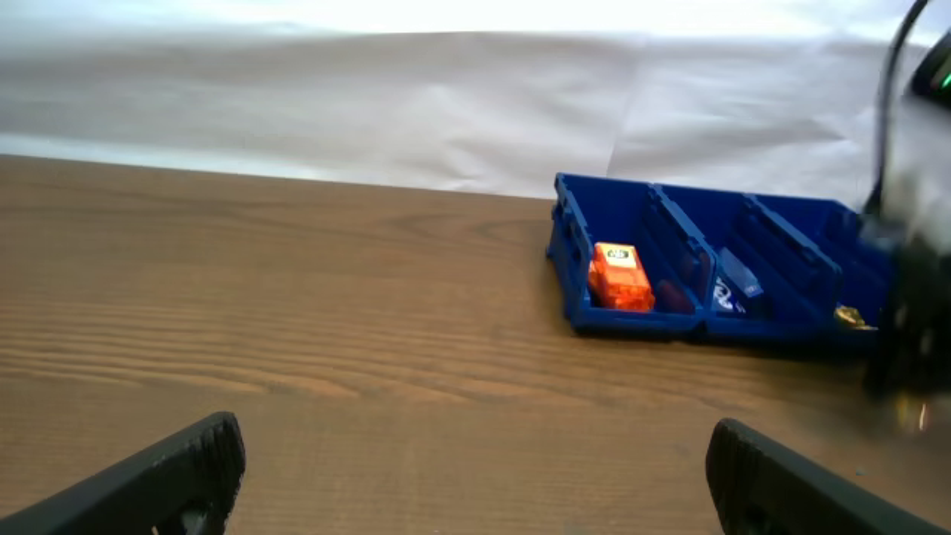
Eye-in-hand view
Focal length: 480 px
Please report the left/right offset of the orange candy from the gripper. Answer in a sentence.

The TCP must translate sideways to align with the orange candy, by 10.6 cm right.

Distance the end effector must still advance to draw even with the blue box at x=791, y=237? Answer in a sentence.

The approach-axis offset between the TCP and the blue box at x=791, y=237 is 32.5 cm.

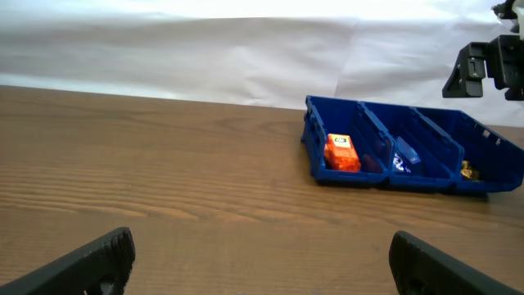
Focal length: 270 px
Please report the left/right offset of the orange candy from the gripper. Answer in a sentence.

The TCP must translate sideways to align with the orange candy, by 10.6 cm right.

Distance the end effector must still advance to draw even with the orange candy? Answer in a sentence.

The approach-axis offset between the TCP and the orange candy is 27.8 cm.

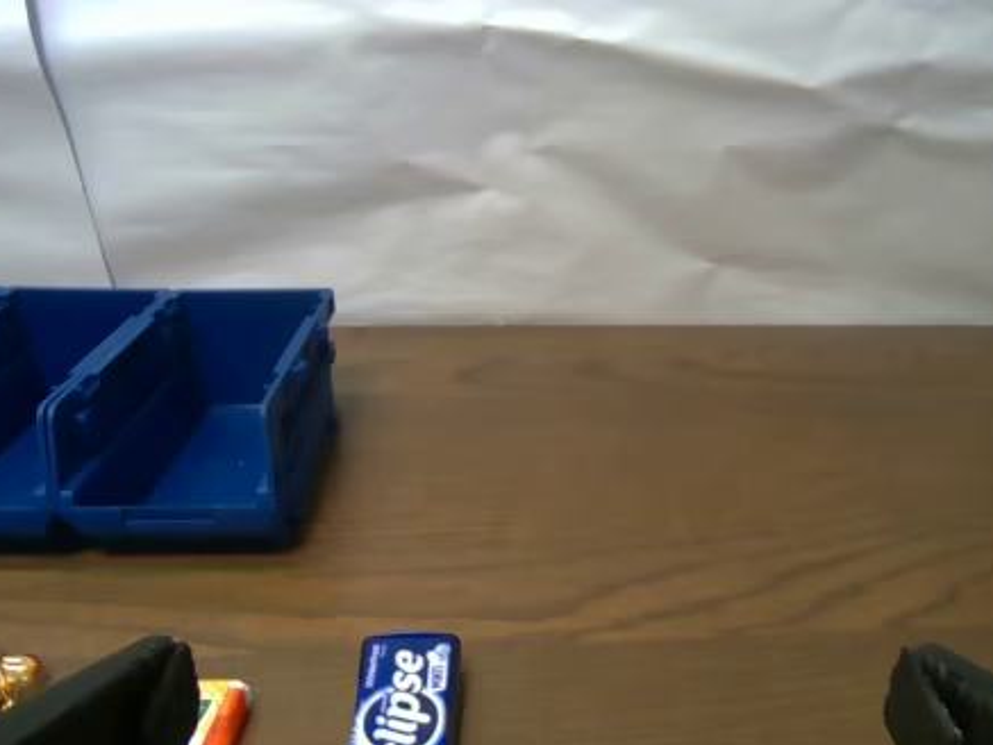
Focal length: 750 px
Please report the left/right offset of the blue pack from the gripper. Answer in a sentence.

The TCP must translate sideways to align with the blue pack, by 5.3 cm left.

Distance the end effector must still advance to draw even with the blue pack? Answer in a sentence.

The approach-axis offset between the TCP and the blue pack is 10.7 cm.

